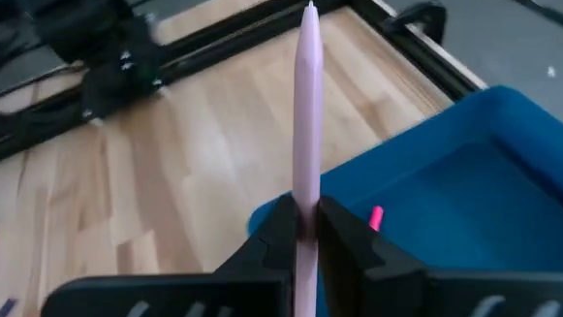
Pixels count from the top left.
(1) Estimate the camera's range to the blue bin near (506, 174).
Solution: About 0.288 m.
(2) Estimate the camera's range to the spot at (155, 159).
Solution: About 0.394 m.
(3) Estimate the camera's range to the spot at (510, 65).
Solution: About 1.438 m.
